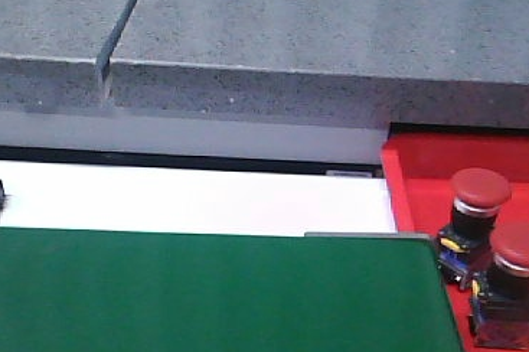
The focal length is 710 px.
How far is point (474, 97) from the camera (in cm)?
53.5
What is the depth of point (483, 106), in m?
0.54
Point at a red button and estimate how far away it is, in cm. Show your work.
Location: (483, 188)
Endpoints: (453, 188), (509, 188)
Size in pixels = 509 - 453 = 56 px
Actual size: about 3.5 cm
Depth = focal length * actual size / size in pixels = 710 * 3.5 / 56 = 44.4 cm
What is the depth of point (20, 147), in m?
0.59
